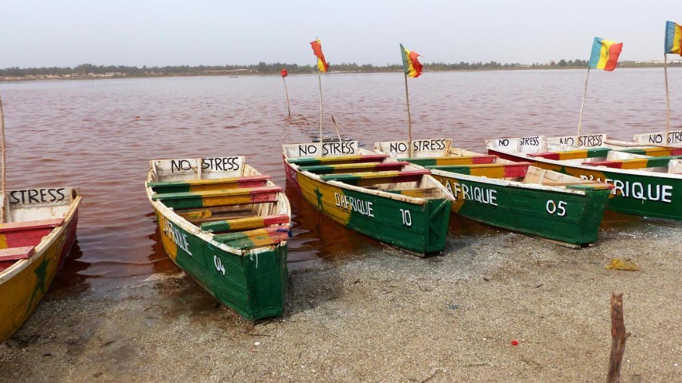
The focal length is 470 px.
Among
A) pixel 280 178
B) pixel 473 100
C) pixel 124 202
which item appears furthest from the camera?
pixel 473 100

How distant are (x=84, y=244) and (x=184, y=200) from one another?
3.26 m

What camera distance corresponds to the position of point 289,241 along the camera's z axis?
990 centimetres

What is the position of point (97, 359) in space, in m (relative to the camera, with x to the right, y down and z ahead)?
(-2.89, 1.99, 5.54)

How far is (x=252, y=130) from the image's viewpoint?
26401 millimetres

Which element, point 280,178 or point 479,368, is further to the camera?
point 280,178

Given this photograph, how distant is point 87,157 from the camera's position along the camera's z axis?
1868cm

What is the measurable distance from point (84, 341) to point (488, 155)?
31.9ft

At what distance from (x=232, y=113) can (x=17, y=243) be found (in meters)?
28.2

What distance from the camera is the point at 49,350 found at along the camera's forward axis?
5704 millimetres

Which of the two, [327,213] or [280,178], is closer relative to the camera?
[327,213]

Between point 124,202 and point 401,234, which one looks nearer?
point 401,234

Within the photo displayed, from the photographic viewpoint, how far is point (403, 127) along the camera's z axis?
1072 inches

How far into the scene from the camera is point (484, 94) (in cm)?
5072

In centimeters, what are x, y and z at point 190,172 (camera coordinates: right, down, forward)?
(-368, -48, 1146)

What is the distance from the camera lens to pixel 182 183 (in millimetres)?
8975

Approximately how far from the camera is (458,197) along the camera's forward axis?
10426 millimetres

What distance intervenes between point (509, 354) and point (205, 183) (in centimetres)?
622

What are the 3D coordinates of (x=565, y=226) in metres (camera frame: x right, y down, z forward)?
(4.05, 0.64, 8.59)

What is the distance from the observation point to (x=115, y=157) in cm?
1864

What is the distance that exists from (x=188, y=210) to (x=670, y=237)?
30.0ft

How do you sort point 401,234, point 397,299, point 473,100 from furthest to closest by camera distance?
point 473,100 > point 401,234 > point 397,299

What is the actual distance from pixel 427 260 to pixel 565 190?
2679 millimetres
